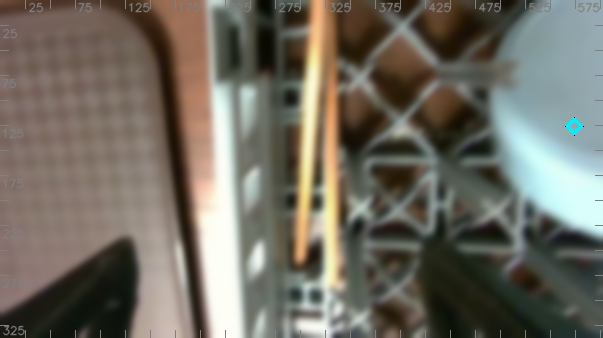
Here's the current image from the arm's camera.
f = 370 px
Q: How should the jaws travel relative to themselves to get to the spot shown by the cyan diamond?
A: Right: 10.7 cm, up: 1.9 cm, forward: 5.0 cm
